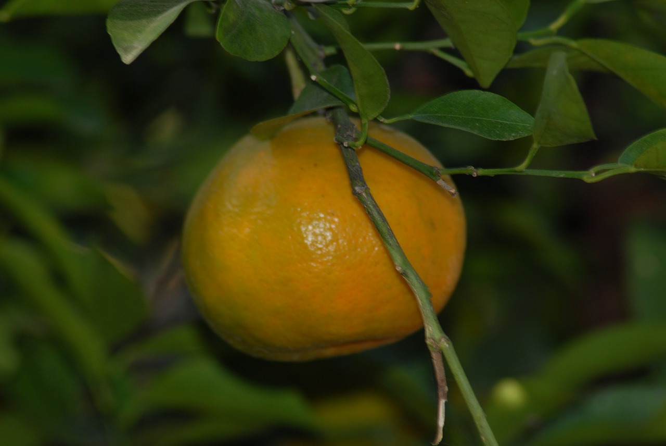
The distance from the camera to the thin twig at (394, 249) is 25.1 cm.
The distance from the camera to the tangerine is 28.1 cm.
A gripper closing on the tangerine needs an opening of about 7.4 cm.
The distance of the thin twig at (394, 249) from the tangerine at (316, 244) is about 3.5 cm.
